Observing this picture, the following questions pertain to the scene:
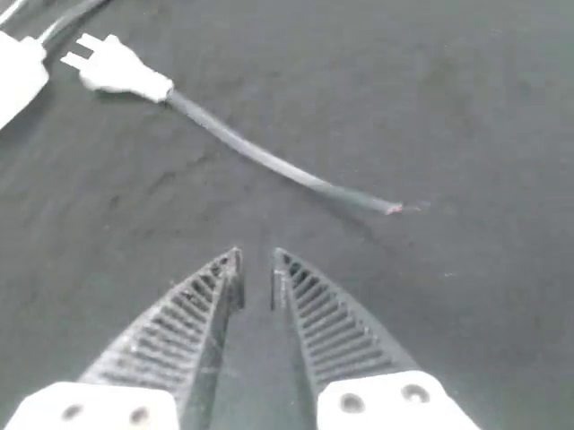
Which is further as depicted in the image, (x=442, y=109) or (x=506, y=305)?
(x=442, y=109)

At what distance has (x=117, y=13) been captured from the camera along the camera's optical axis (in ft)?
0.75

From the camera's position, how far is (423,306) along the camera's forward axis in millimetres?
179

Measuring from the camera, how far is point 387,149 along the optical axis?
0.20 metres

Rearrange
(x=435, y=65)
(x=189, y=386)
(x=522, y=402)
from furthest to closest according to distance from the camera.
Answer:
(x=435, y=65)
(x=522, y=402)
(x=189, y=386)

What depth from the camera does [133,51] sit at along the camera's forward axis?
0.22m

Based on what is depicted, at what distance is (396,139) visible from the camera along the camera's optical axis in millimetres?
207

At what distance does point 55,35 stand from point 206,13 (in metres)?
0.08

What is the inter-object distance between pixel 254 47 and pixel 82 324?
0.16 m

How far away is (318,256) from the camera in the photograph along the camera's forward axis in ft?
0.61

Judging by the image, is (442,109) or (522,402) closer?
(522,402)

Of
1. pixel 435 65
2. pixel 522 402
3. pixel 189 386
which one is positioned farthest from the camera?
pixel 435 65

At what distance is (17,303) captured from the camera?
0.574ft

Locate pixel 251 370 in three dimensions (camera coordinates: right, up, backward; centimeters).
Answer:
(-1.2, -6.6, -16.8)

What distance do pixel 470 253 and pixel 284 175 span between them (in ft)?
0.31

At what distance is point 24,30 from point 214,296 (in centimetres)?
20.6

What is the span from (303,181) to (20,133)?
0.14 meters

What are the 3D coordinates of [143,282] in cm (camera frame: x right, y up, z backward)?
(-6.1, -3.2, -17.9)

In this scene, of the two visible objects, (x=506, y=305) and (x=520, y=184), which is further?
(x=520, y=184)

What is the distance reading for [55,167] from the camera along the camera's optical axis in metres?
0.20

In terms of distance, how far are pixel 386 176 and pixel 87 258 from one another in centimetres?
14.4

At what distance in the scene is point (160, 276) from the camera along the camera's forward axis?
0.18 m

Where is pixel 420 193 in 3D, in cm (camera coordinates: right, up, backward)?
(6.7, 0.7, -19.7)
